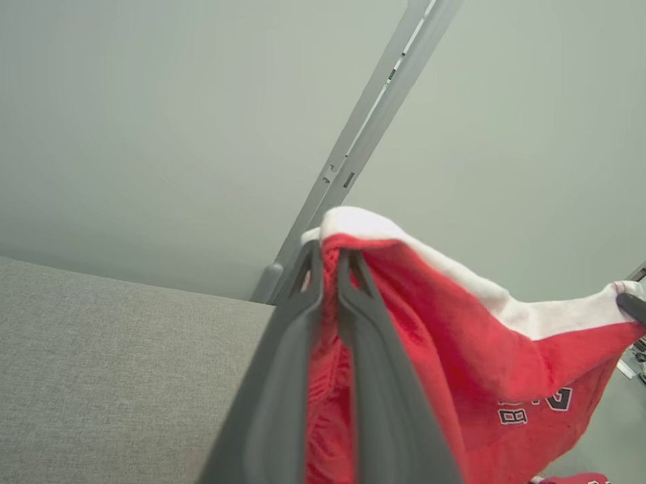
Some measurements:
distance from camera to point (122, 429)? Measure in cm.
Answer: The depth is 25.5 cm.
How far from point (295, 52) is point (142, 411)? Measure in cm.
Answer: My estimate is 50.1 cm.
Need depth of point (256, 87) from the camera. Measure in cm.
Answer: Point (256, 87) sits about 51.2 cm away.
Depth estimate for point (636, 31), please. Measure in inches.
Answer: Its depth is about 22.9 in.
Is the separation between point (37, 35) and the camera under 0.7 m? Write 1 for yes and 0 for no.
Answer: 1
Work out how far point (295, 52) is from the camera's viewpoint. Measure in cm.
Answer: Somewhere near 49.4 cm.
